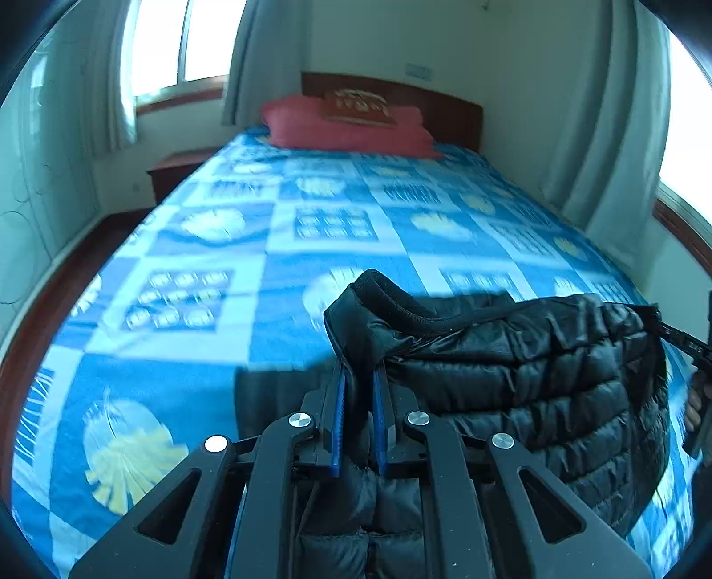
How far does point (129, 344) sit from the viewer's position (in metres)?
0.25

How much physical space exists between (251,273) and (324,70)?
5.092 feet

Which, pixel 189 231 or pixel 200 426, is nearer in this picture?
pixel 200 426

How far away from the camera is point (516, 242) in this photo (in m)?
0.62

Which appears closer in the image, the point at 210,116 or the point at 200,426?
the point at 200,426

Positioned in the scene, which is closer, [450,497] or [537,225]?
[450,497]

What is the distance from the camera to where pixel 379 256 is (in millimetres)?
474

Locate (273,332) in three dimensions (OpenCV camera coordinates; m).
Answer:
(-0.104, 0.043, 0.315)

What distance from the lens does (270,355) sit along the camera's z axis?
28.9 cm

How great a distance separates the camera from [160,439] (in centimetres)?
18.5

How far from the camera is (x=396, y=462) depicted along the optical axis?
63 mm

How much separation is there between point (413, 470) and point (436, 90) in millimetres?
1946

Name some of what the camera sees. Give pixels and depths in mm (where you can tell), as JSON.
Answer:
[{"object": "black quilted puffer jacket", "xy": [534, 374]}, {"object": "red pillow", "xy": [345, 128], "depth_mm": 1101}, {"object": "wooden nightstand", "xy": [178, 169], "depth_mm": 1152}, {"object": "wooden headboard", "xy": [445, 102], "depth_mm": 1360}, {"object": "blue patterned bedspread", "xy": [213, 249], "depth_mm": 428}]

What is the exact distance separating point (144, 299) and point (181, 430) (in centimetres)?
22.5

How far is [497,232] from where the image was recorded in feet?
2.11

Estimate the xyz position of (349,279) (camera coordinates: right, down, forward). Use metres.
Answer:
(-0.014, -0.026, 0.413)

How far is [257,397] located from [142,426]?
14.5 cm

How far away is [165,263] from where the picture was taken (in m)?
0.38
